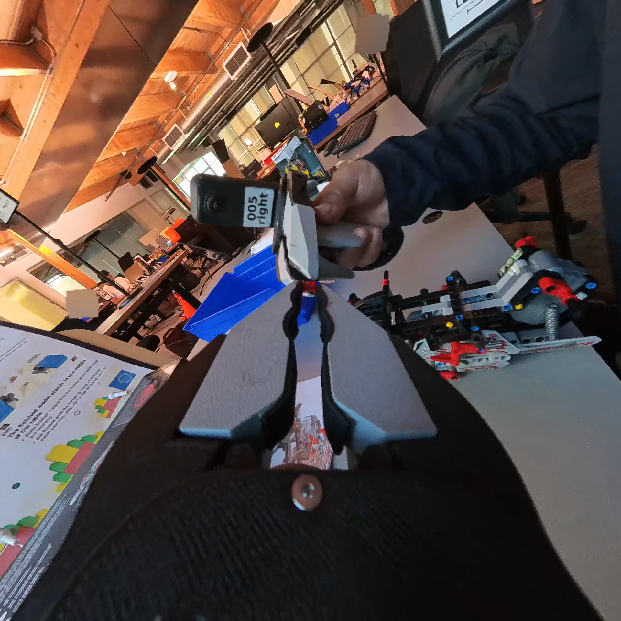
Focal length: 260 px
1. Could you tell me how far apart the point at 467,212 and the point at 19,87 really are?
567.6 cm
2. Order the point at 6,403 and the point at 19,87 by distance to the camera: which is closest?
The point at 6,403
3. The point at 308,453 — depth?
28.7 cm
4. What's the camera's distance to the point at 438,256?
38.5 cm
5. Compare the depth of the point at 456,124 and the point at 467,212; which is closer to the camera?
The point at 456,124
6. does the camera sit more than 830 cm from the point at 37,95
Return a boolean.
False
